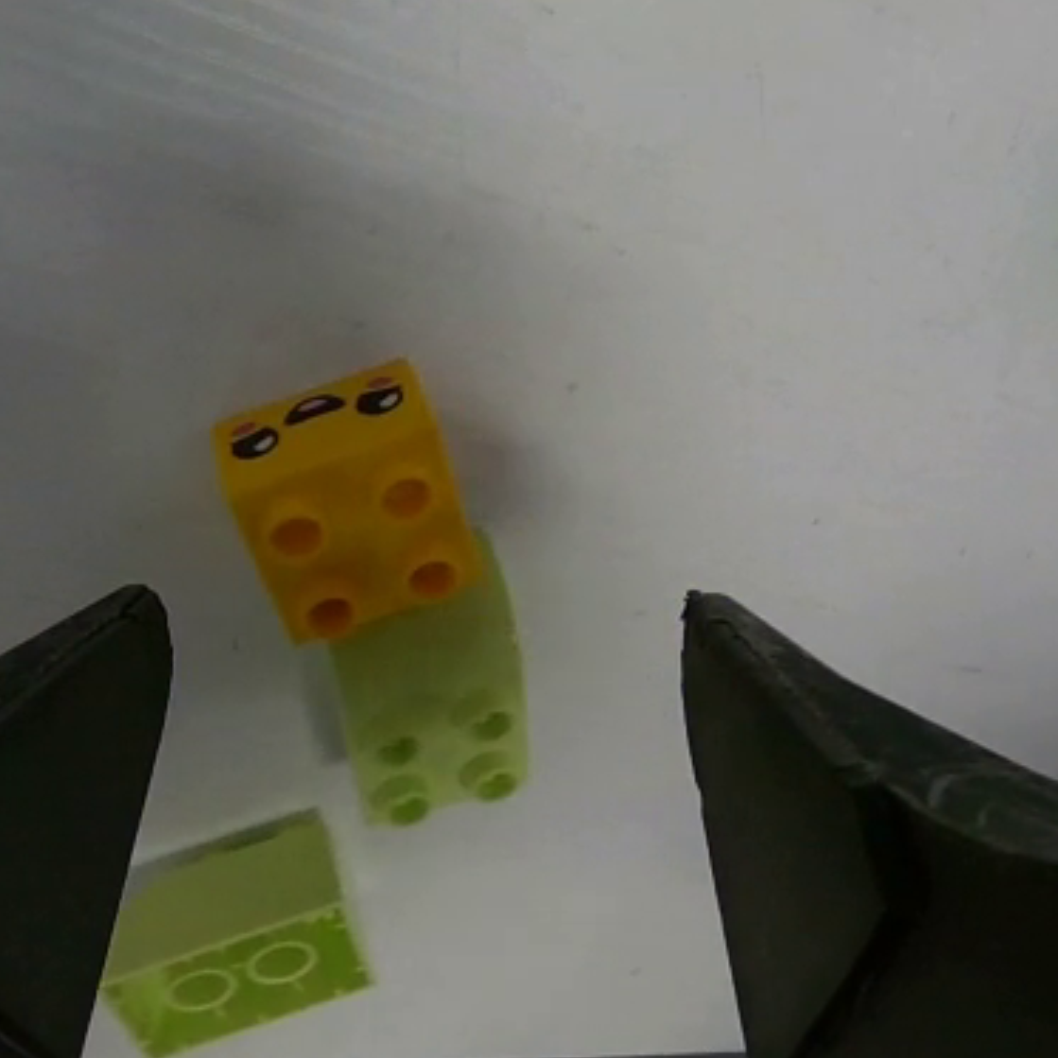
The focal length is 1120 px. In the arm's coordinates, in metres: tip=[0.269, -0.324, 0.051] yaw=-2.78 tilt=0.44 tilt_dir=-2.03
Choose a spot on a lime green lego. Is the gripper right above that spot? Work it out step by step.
Lime green lego: at (239, 940)
Going straight down, the gripper lands at: (386, 541)
Gap right in the picture ≈ -0.031 m
Gap up in the picture ≈ -0.085 m
Picture right, in the arm's axes = (cos(yaw), sin(yaw)) = (cos(-2.78), sin(-2.78)) = (-0.935, -0.354)
Picture up, in the arm's axes = (-sin(yaw), cos(yaw)) = (0.354, -0.935)
Move = gap right × picture right + gap up × picture up = -0.031 × (-0.935, -0.354) + (-0.085) × (0.354, -0.935) = (-0.001, 0.090) m
New position = tip + move = (0.269, -0.324) + (-0.001, 0.090) = (0.268, -0.234) m
Distance to move = √((-0.001)² + 0.090²) = 0.090 m
Lined up (within 0.02 m)? 0.090 ≥ 0.02, so no
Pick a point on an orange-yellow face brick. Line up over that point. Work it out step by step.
Orange-yellow face brick: at (341, 486)
Going straight down, the gripper lands at: (386, 541)
Gap right in the picture ≈ -0.007 m
Gap up in the picture ≈ 0.011 m
Picture right, in the arm's axes = (cos(yaw), sin(yaw)) = (cos(-2.78), sin(-2.78)) = (-0.935, -0.354)
Picture up, in the arm's axes = (-sin(yaw), cos(yaw)) = (0.354, -0.935)
Move = gap right × picture right + gap up × picture up = -0.007 × (-0.935, -0.354) + 0.011 × (0.354, -0.935) = (0.010, -0.008) m
New position = tip + move = (0.269, -0.324) + (0.010, -0.008) = (0.279, -0.332) m
Distance to move = √(0.010² + (-0.008)²) = 0.013 m
Lined up before moving (within 0.02 m)? 0.013 < 0.02, so yes
